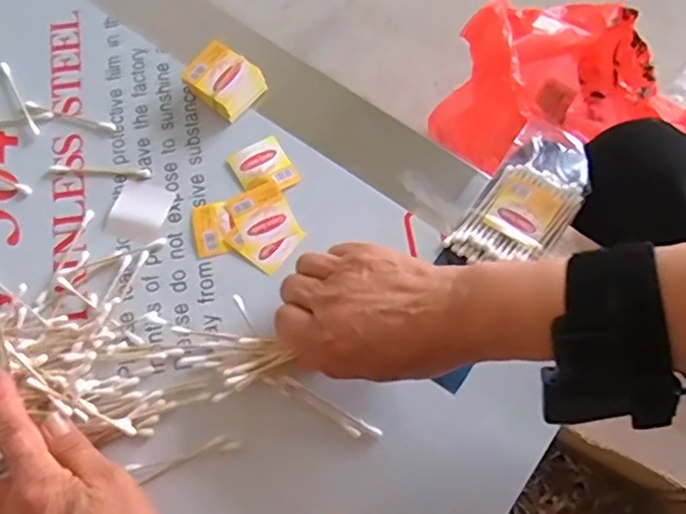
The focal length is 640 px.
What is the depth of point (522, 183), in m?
0.443
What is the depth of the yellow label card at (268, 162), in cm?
46.5
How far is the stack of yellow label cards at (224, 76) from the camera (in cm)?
47.7
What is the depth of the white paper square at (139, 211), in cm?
45.3
